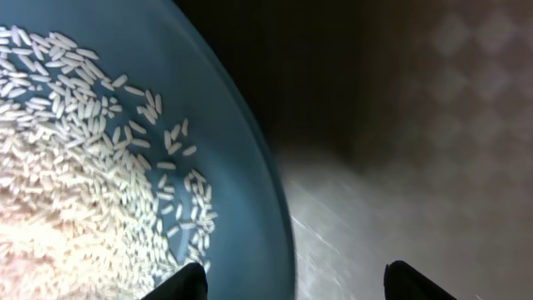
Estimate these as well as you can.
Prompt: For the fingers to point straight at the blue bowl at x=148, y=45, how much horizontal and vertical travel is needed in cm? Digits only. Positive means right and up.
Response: (-5.1, 6.4)

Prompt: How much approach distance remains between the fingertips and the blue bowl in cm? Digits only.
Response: 4.4

